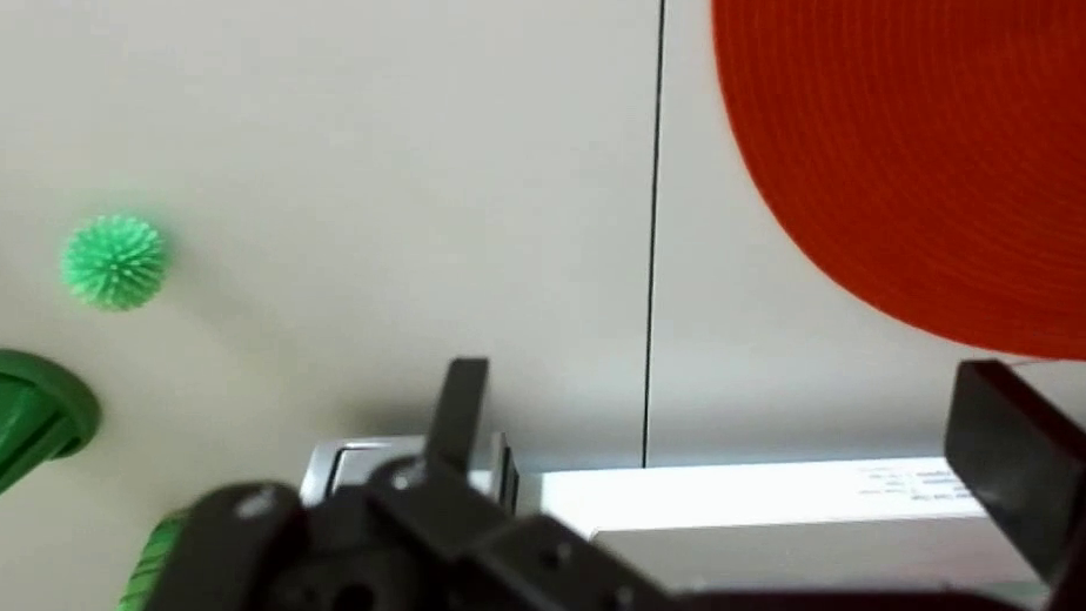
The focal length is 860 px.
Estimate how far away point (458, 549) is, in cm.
9.4
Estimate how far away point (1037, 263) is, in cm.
34.9
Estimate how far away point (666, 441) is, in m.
0.433
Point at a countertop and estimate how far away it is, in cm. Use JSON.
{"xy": [396, 80], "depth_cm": 31.4}
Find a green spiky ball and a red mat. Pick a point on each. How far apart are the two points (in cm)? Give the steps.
Green spiky ball: pixel (115, 262), depth ≈ 34.1 cm
Red mat: pixel (1043, 105), depth ≈ 30.6 cm
Difference in the image plane ≈ 35.2 cm
Depth difference = 34.1 − 30.6 = 3.5 cm
Total distance = √(difference in the image plane² + depth difference²) = √(35.2² + 3.5²) = 35.4 cm
